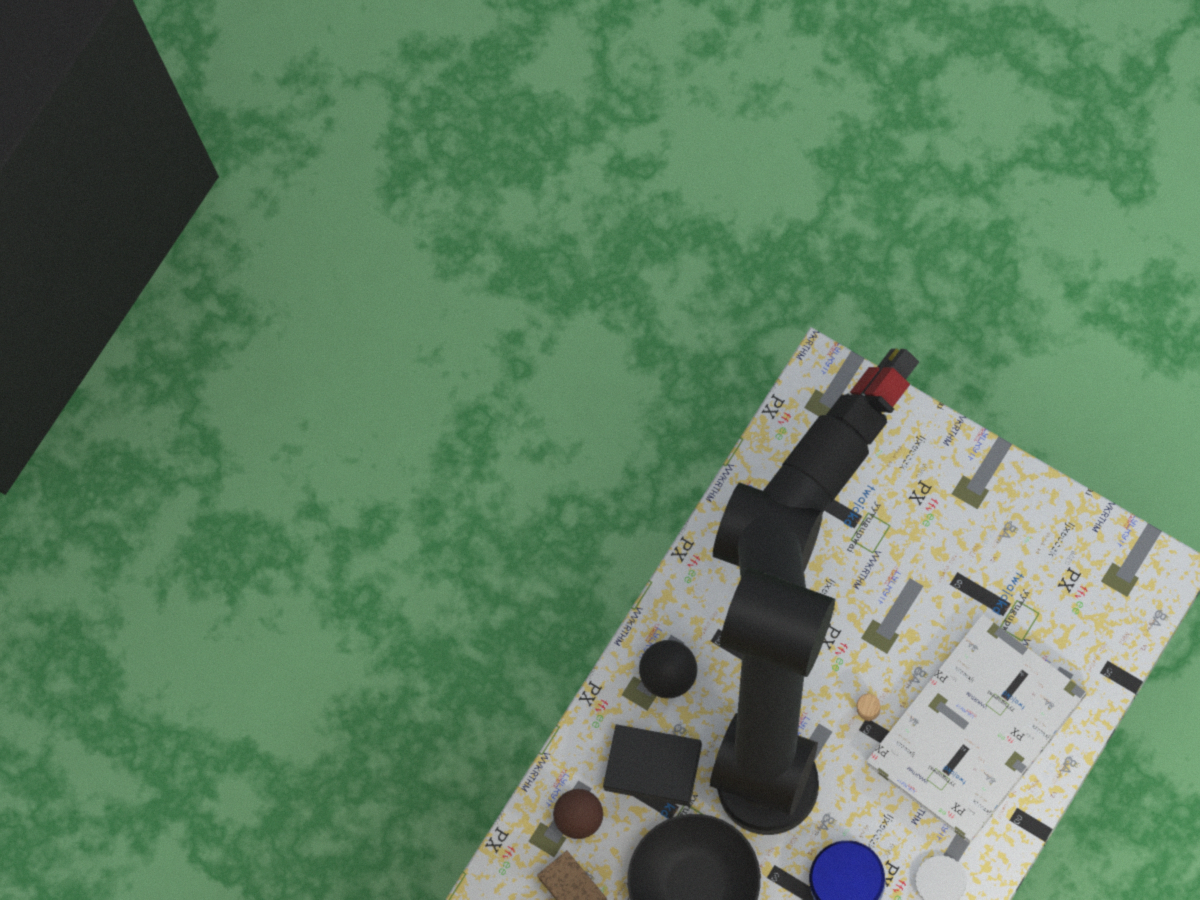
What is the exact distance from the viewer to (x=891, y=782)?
5.307 metres

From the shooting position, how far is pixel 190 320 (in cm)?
621.5

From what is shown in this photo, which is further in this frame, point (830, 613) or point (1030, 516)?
point (1030, 516)

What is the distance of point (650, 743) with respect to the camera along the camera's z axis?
5311mm

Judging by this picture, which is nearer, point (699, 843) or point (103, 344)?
point (699, 843)

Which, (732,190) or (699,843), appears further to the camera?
(732,190)

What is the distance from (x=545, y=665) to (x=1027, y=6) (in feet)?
3.583

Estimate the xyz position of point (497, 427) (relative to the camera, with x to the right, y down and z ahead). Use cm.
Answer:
(-13.4, -2.9, 614.6)

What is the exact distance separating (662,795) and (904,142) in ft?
4.114

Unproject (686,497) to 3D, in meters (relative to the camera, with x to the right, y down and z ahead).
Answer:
(0.112, 0.062, 6.103)

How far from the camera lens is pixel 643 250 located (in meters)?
6.193

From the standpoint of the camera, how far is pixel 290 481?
6148 millimetres

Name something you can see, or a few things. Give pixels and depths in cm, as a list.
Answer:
- ball [578, 813]: 526.8 cm
- cylinder [868, 707]: 530.6 cm

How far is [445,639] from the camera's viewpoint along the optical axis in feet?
19.941

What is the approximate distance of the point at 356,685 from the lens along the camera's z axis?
6.071 metres

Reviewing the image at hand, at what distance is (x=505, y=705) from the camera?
19.848 ft

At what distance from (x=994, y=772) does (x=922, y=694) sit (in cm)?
12.0

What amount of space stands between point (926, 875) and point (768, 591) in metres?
0.584
